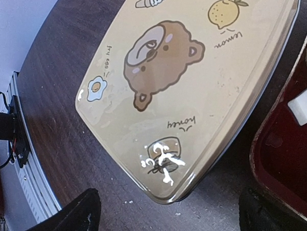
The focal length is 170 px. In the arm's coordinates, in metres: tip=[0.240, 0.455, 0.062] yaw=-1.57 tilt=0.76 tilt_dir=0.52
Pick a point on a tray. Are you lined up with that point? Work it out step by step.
Tray: at (286, 164)
Going straight down, the gripper lands at: (168, 199)
Offset right in the image ≈ 0.076 m
Offset up in the image ≈ 0.012 m
Image right, in the arm's axes = (cos(yaw), sin(yaw)) = (cos(-1.57), sin(-1.57)) = (0.001, -1.000)
Image up, in the arm's axes = (-sin(yaw), cos(yaw)) = (1.000, 0.001)
Move = offset right · image right + offset up · image up = 0.076 · (0.001, -1.000) + 0.012 · (1.000, 0.001) = (0.012, -0.076) m
Goal = tip + move = (0.240, 0.455) + (0.012, -0.076) = (0.252, 0.379) m
Length of the move = √(0.012² + (-0.076)²) = 0.077 m
Lined up (within 0.02 m)? 0.077 ≥ 0.02, so no
